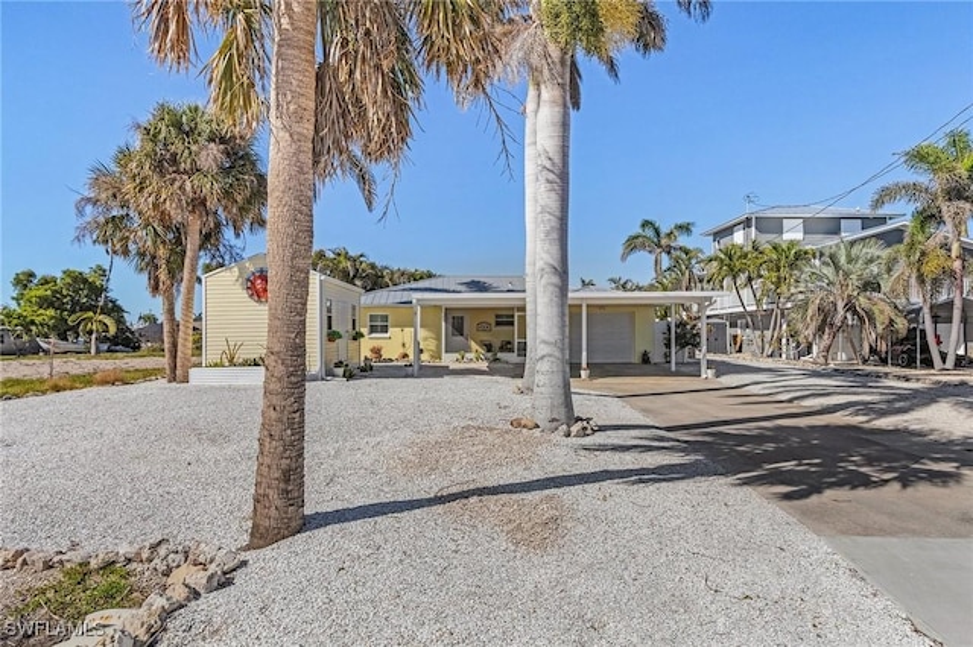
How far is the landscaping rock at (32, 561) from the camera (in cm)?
419.1
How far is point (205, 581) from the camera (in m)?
3.62
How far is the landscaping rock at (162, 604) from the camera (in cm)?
332.4
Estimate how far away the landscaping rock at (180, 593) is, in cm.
350.0
